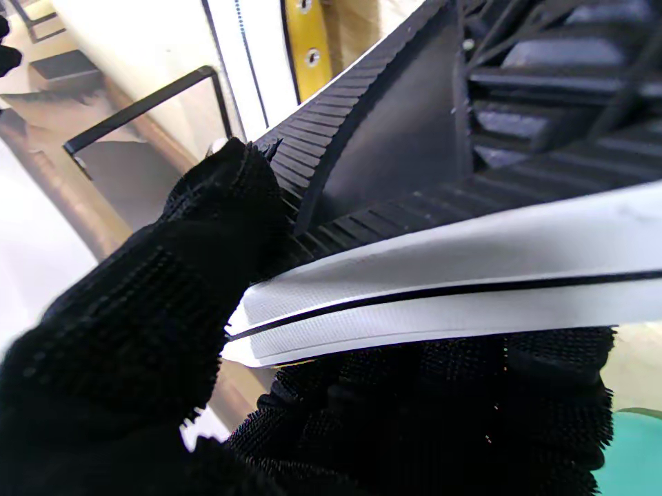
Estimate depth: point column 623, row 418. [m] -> 0.207 metres
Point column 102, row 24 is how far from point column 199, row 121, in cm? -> 23.2 centimetres
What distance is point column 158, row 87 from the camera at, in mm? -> 543 millimetres
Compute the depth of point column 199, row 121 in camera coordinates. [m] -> 0.492 metres
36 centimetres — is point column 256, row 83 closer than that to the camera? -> yep
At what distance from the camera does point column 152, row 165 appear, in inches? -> 24.2 inches
